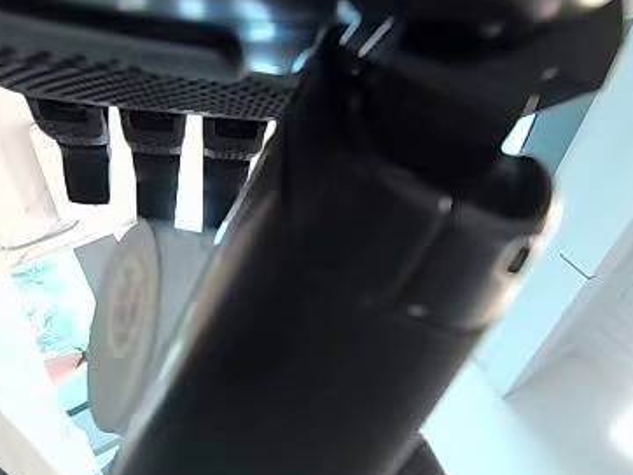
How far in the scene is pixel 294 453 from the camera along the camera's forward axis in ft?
0.208

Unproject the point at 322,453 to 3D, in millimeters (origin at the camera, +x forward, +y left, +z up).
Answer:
(64, 0, -26)

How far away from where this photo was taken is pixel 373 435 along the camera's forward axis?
6.3cm

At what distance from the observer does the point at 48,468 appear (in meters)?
0.618

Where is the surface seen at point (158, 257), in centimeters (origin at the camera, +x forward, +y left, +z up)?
(13.2, 4.1, -0.5)

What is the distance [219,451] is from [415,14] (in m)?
0.054

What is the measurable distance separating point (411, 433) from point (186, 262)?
78mm

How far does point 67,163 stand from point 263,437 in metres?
0.100

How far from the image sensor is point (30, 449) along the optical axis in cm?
57.1

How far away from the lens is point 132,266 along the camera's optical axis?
5.29 inches

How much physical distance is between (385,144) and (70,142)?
0.095m

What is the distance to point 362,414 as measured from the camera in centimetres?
6.1

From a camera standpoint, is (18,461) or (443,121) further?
(18,461)

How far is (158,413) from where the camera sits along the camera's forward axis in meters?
0.068

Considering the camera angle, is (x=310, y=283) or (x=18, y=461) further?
(x=18, y=461)

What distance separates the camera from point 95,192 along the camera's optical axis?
0.145m

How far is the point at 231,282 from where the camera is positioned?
58 millimetres

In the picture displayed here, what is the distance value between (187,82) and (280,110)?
0.063ft

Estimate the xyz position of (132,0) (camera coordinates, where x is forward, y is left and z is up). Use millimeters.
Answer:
(48, 17, 22)

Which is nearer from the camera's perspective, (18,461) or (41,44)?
(41,44)
